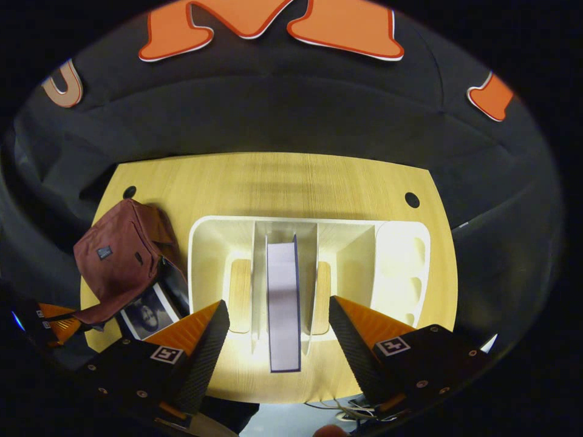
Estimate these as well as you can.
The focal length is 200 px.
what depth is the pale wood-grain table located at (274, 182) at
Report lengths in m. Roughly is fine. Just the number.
0.48
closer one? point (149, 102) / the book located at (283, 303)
book located at (283, 303)
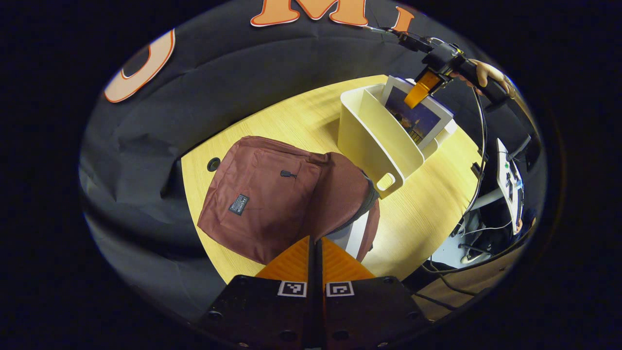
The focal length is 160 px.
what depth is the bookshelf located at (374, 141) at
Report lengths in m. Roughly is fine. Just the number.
0.27
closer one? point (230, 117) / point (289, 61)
point (289, 61)
